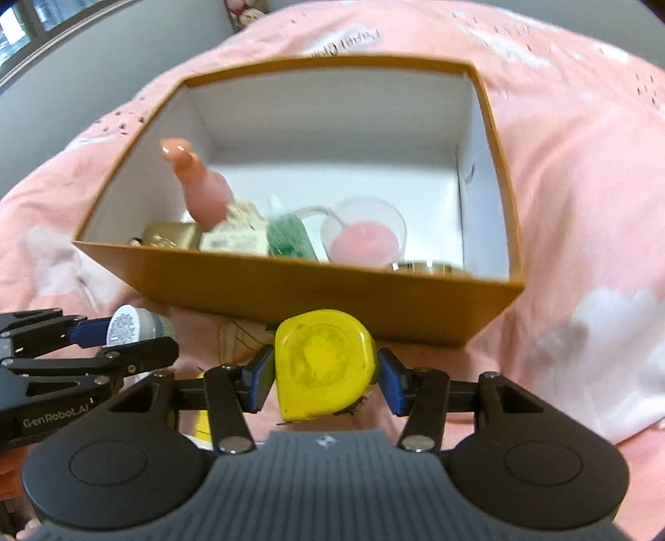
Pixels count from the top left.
**For my depth test, please say which of the point at <461, 393> and the yellow tape measure at <325, 362> is the farther object.**
yellow tape measure at <325, 362>

**Determine whether the point at <198, 33> is positioned farther from the camera than the point at <296, 95>. Reply YES or NO.**
YES

**Say the depth of the point at <388, 257>. Answer in inches.**
8.6

**Is distance camera to the point at <494, 337> smaller than 3 inches? Reply YES or NO.**
NO

**the depth at the point at <220, 39> in inches?**
59.9

